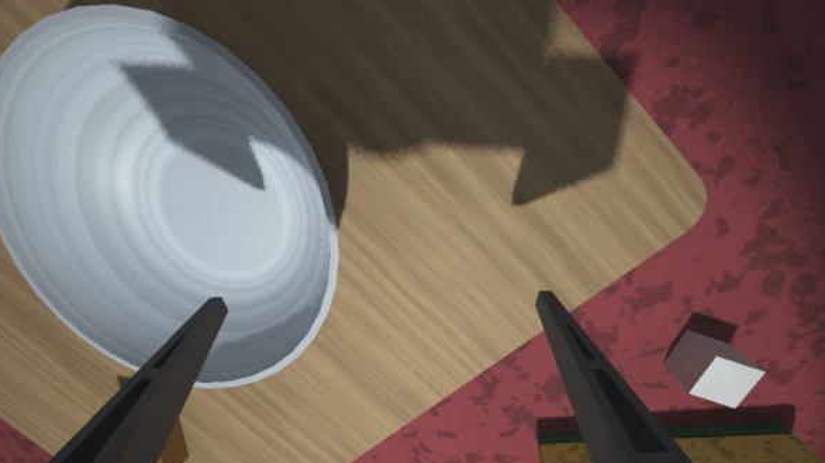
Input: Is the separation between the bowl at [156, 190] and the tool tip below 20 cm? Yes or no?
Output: yes
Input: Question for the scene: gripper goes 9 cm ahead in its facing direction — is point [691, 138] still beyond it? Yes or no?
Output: no
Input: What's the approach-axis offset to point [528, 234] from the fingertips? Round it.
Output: 4 cm
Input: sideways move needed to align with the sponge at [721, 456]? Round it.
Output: 15 cm right
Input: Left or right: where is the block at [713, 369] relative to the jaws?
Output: right
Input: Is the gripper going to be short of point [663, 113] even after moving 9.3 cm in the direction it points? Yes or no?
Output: no
